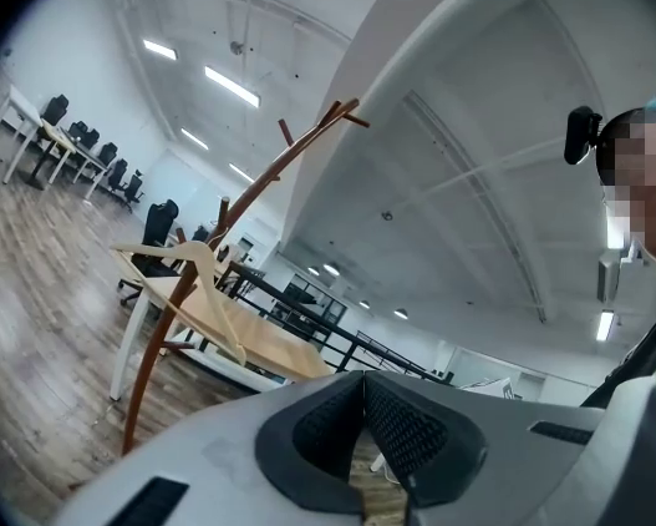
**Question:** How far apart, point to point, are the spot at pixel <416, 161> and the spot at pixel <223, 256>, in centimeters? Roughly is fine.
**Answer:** about 378 cm

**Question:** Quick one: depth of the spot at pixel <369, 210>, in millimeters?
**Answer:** about 3784 mm

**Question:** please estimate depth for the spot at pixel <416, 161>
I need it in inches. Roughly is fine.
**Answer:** about 89 in

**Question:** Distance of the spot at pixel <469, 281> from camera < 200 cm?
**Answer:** no

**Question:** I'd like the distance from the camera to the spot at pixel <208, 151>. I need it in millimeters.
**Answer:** about 5351 mm

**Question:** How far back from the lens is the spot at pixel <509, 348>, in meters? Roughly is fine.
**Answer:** about 3.22 m

